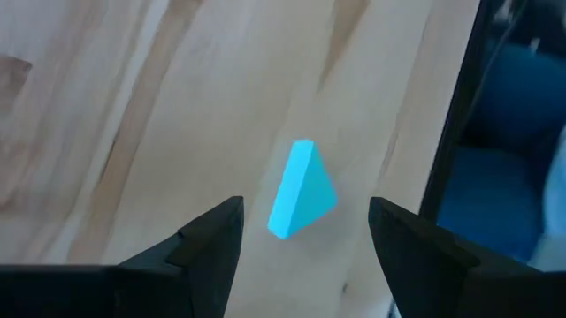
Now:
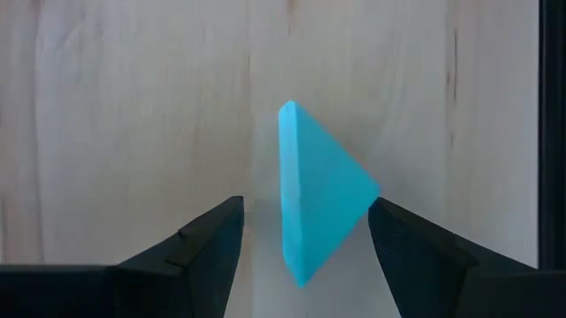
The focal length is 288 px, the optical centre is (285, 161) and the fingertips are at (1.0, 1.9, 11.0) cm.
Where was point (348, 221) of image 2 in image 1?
[318, 214]
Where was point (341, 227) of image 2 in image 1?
[316, 217]
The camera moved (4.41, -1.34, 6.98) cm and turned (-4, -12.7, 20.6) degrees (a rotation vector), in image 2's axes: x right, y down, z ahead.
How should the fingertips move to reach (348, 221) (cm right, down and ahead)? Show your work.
Match in image 1: (318, 214)
Lens distortion: small
Without the rotation = (318, 214) rotated by (4, 12.7, -20.6) degrees = (398, 169)
Disparity in y = 169 - 221 = -52 px
Pixels from centre = 169 - 161 = 8 px
Depth = (focal length · move down - pixels from centre · move ahead) / disparity = (288 · (-1.34) - 8 · 6.98) / (-52) = (-385.92 - 55.84) / (-52) = -441.76 / (-52) = 8.5 cm
Right of the camera = (x - centre x) · depth / focal length = (348 - 285) · 8.5 / 288 = 1.9 cm
Down from the camera = (y - centre y) · depth / focal length = (221 - 161) · 8.5 / 288 = 1.8 cm
From the fingertips = (right, down, depth) - fingertips = (1.9, 1.8, 8.5) - (1.0, 1.9, 11.0) = (0.9, -0.1, -2.5) cm
Between the fingers? yes
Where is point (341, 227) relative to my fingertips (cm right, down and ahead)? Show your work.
Match in image 1: (316, 217)
Lens distortion: small
Without the rotation = (316, 217) rotated by (4, 12.7, -20.6) degrees = (397, 172)
Disparity in x = 397 - 341 = 56 px
Pixels from centre = 397 - 285 = 112 px
Depth = (focal length · move right - pixels from centre · move ahead) / disparity = (288 · 4.41 - 112 · 6.98) / 56 = (1270.08 - 781.76) / 56 = 488.32 / 56 = 8.7 cm
Right of the camera = (x - centre x) · depth / focal length = (341 - 285) · 8.7 / 288 = 1.7 cm
Down from the camera = (y - centre y) · depth / focal length = (227 - 161) · 8.7 / 288 = 2.0 cm
From the fingertips = (right, down, depth) - fingertips = (1.7, 2.0, 8.7) - (1.0, 1.9, 11.0) = (0.7, 0.1, -2.3) cm
Between the fingers? yes
